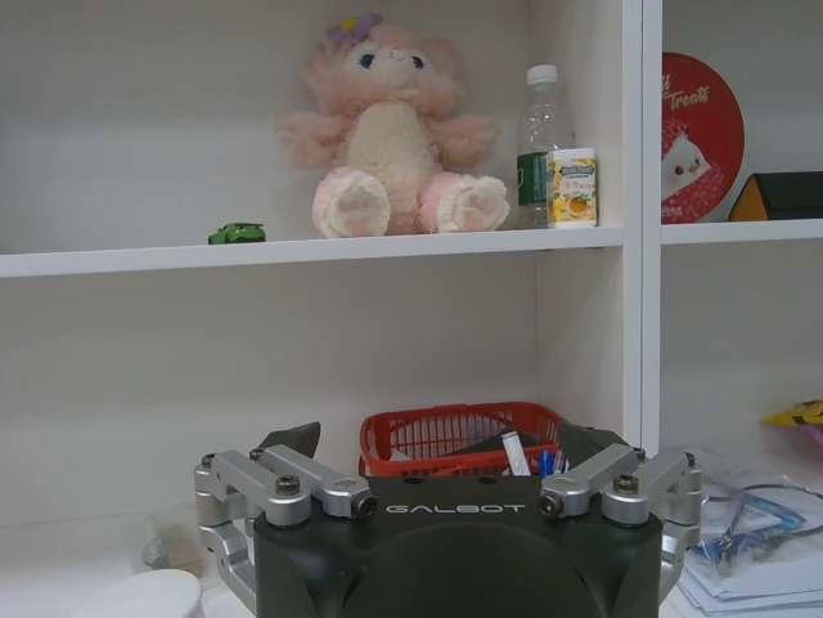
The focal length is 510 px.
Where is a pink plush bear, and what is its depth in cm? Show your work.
Position in the image: (387, 86)
Endpoints: (289, 146), (473, 115)
Apparent size = √((473 − 289)² + (146 − 115)²) = 187 px
Physical size ≈ 21.3 cm
Distance = focal length × physical size / apparent size = 510 × 21.3 / 187 = 58.1 cm
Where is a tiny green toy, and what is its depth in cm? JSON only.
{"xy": [233, 232], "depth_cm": 50.6}
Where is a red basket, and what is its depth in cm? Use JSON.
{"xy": [430, 434], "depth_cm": 71.3}
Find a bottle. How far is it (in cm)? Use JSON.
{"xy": [544, 129], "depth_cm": 55.2}
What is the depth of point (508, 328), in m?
0.72
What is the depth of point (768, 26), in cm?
71.2
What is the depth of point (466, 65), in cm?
66.9
